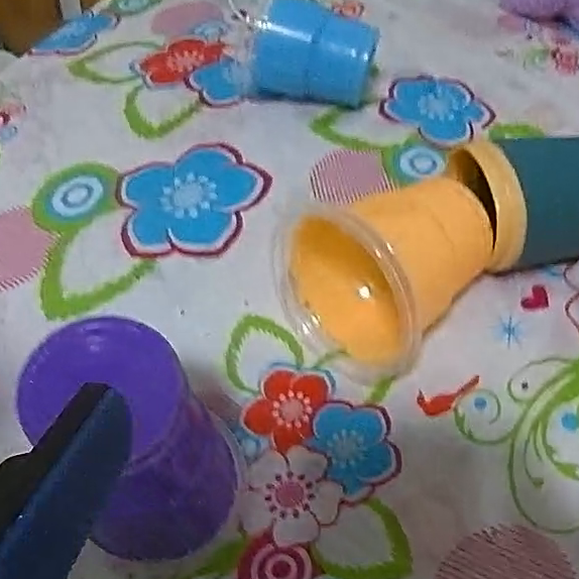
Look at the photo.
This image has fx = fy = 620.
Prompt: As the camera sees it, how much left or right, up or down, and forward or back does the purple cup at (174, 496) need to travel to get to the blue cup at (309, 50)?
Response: 2.0 cm to the right, then 18.7 cm up, then 19.8 cm forward

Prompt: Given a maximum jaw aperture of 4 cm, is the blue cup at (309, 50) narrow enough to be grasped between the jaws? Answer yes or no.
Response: no

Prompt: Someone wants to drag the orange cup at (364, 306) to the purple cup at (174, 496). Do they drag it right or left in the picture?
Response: left

